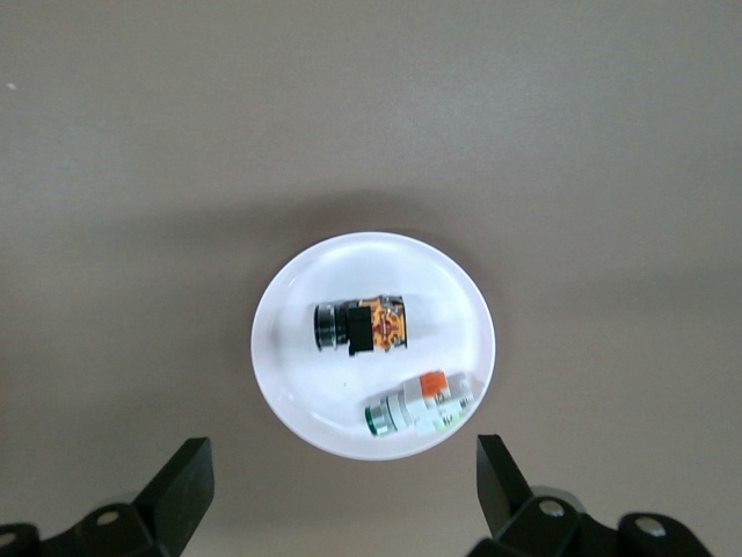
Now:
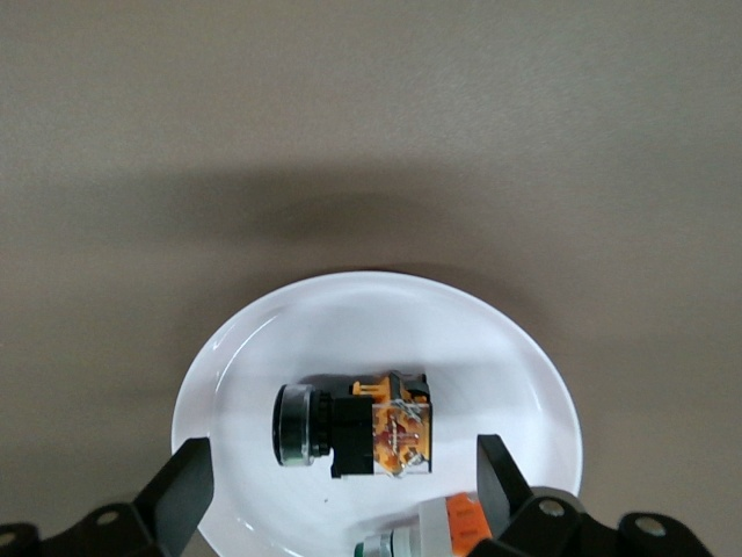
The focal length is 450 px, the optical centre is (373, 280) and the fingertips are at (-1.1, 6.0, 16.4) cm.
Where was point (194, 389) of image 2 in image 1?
[262, 314]
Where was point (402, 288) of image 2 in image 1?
[387, 243]
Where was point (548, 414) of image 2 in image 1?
[476, 316]
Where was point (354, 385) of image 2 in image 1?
[359, 301]
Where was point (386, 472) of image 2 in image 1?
[381, 350]
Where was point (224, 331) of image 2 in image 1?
[280, 276]
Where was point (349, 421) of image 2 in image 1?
[358, 319]
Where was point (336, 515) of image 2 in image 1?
[352, 394]
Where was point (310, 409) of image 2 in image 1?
[334, 316]
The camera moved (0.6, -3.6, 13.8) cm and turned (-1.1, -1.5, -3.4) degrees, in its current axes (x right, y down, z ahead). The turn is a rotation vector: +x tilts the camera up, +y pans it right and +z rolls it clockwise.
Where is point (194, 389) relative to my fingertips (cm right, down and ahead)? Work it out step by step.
Same point in image 1: (262, 314)
Lens distortion: small
Corrected for the turn = (262, 314) rotated by (1.1, 1.5, 3.4) degrees = (273, 299)
Disparity in y = 299 - 389 = -90 px
Pixels from centre = 299 - 280 = 19 px
Depth = (focal length × move down - pixels from centre × move ahead) / disparity = (450 × (-3.6) - 19 × 13.8) / (-90) = (-1620 - 262.2) / (-90) = -1882.2 / (-90) = 20.9 cm
Right of the camera = (x - centre x) × depth / focal length = (194 - 373) × 20.9 / 450 = -8.3 cm
Down from the camera = (y - centre y) × depth / focal length = (389 - 280) × 20.9 / 450 = 5.1 cm
Offset = (right, down, depth) - fingertips = (-8.3, 5.1, 20.9) - (-1.1, 6.0, 16.4) = (-7.2, -0.9, 4.5) cm
Between the fingers? no
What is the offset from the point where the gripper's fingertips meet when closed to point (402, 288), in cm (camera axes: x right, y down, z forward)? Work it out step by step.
Same point in image 1: (387, 243)
Lens distortion: small
Corrected for the turn = (387, 243) rotated by (1.1, 1.5, 3.4) degrees = (401, 235)
Disparity in y = 235 - 288 = -53 px
Pixels from centre = 235 - 280 = -45 px
Depth = (focal length × move down - pixels from centre × move ahead) / disparity = (450 × (-3.6) - (-45) × 13.8) / (-53) = (-1620 - (-621)) / (-53) = -999 / (-53) = 18.8 cm
Right of the camera = (x - centre x) × depth / focal length = (402 - 373) × 18.8 / 450 = 1.2 cm
Down from the camera = (y - centre y) × depth / focal length = (288 - 280) × 18.8 / 450 = 0.3 cm
Offset = (right, down, depth) - fingertips = (1.2, 0.3, 18.8) - (-1.1, 6.0, 16.4) = (2.3, -5.7, 2.4) cm
Between the fingers? no
